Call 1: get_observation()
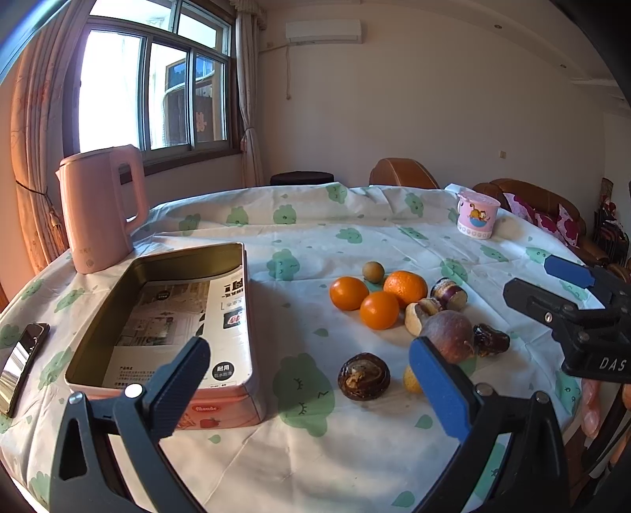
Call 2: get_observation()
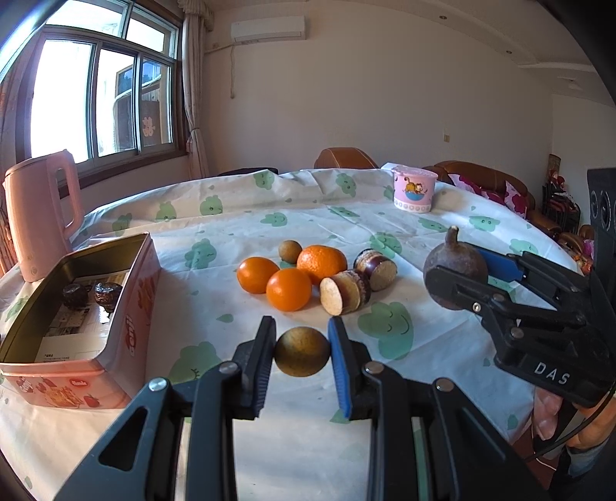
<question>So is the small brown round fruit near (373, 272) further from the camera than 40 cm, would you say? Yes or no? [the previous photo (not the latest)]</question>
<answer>No</answer>
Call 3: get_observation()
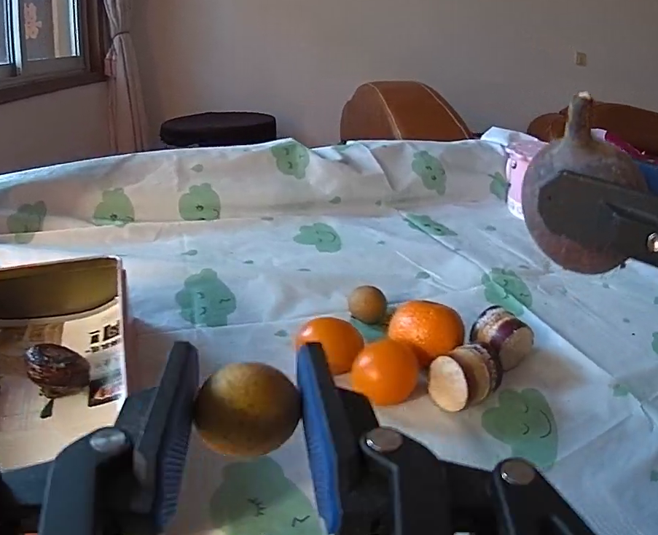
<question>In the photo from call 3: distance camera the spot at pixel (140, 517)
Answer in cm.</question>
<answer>6.3</answer>
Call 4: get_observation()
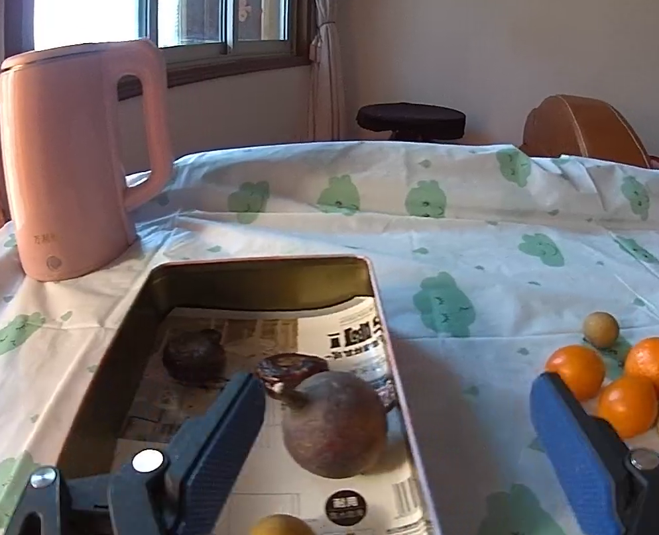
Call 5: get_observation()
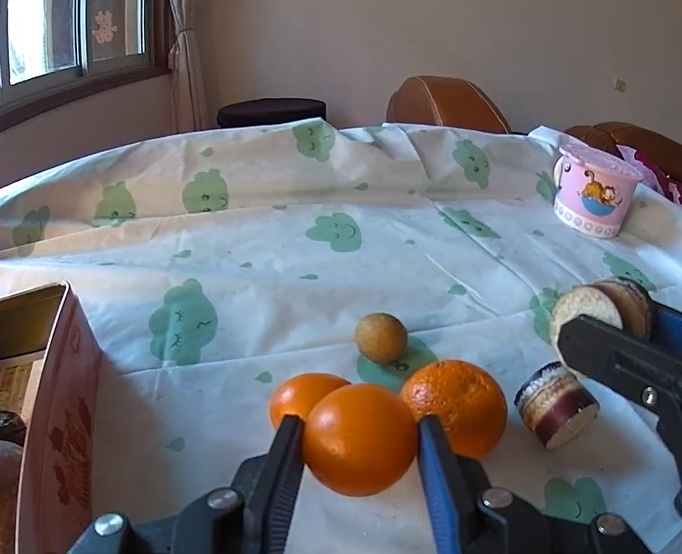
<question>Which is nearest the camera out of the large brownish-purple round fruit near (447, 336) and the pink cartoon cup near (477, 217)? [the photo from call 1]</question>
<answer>large brownish-purple round fruit</answer>
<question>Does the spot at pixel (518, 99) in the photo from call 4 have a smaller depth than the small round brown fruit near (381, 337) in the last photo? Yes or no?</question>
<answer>No</answer>
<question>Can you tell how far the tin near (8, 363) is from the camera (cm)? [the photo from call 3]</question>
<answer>22.2</answer>
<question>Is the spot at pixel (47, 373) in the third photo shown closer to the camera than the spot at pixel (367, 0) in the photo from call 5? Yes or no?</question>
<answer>Yes</answer>
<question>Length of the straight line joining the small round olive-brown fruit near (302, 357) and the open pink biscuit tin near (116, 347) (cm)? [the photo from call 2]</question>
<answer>11.0</answer>
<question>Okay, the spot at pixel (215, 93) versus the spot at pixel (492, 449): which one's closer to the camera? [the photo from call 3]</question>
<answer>spot at pixel (492, 449)</answer>
